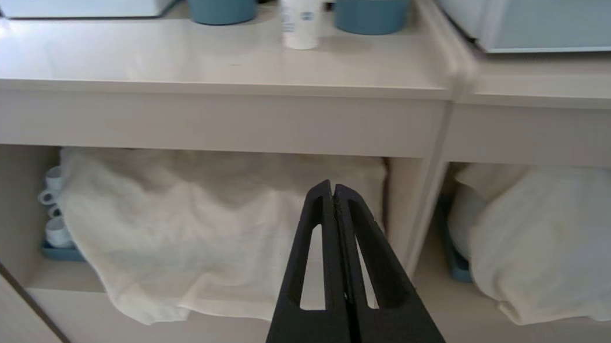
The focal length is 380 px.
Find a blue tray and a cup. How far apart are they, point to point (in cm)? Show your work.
Blue tray: at (458, 264), depth ≈ 83.6 cm
Cup: at (57, 233), depth ≈ 86.5 cm
Difference across the image ≈ 90.7 cm
Depth difference = 86.5 − 83.6 = 2.9 cm
Total distance = √(difference across the image² + depth difference²) = √(90.7² + 2.9²) = 90.7 cm
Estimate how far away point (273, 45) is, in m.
0.560
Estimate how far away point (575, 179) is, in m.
0.647
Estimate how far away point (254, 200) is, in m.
0.750
